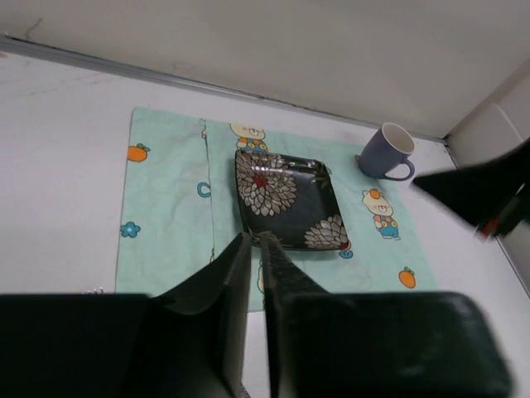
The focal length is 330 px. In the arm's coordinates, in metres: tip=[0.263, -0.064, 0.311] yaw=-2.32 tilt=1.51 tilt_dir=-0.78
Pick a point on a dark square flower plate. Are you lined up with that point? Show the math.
Dark square flower plate: pixel (286, 195)
Going straight down, the gripper lands at: (166, 357)
Error right in the picture ≈ 0.161 m
Error up in the picture ≈ 0.274 m
Picture right, in the arm's axes = (cos(yaw), sin(yaw)) = (cos(-2.32), sin(-2.32)) = (-0.681, -0.732)
Picture up, in the arm's axes = (-sin(yaw), cos(yaw)) = (0.732, -0.681)
Move = error right * picture right + error up * picture up = 0.161 * (-0.681, -0.732) + 0.274 * (0.732, -0.681) = (0.091, -0.304) m
New position = tip + move = (0.263, -0.064) + (0.091, -0.304) = (0.354, -0.368) m
Distance to move = sqrt(0.091^2 + (-0.304)^2) = 0.317 m
Lined up (within 0.02 m)? 0.317 >= 0.02, so no
